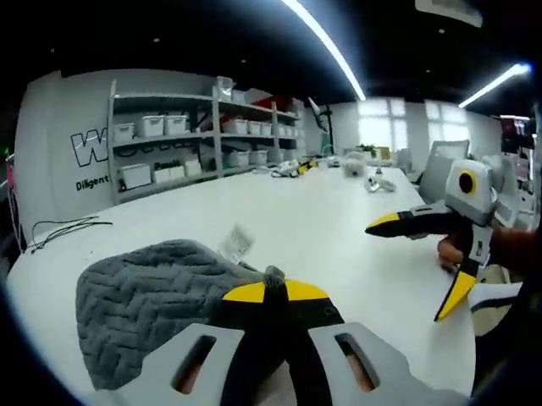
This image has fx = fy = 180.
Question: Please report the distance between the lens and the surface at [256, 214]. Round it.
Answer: about 46 cm

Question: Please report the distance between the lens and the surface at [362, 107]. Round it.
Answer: about 438 cm

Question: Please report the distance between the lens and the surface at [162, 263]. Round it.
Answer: about 14 cm

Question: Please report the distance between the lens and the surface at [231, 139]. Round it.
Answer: about 323 cm

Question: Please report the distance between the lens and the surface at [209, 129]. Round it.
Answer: about 277 cm

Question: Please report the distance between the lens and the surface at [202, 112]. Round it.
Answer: about 262 cm

